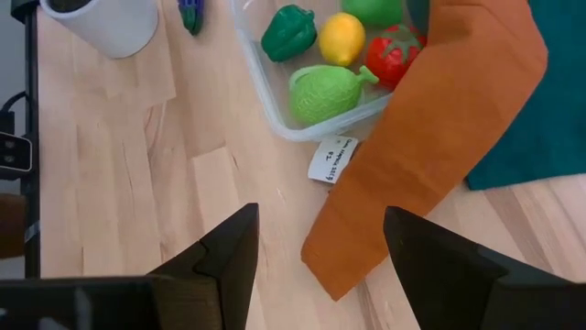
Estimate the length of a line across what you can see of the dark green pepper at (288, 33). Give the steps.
Physical size ≈ 4.4 cm
Edges: (270, 23), (311, 46)
Size in pixels = √((311 − 270)² + (46 − 23)²) = 47 px
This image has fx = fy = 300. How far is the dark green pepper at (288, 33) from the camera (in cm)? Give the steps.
Depth = focal length × physical size ÷ size in pixels = 300 × 4.4 ÷ 47 = 28.1 cm
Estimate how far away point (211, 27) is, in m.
0.355
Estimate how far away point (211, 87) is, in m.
0.334
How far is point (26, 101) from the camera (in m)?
0.394
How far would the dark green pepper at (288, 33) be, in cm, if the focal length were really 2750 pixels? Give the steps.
Depth = focal length × physical size ÷ size in pixels = 2750 × 4.4 ÷ 47 = 257.4 cm
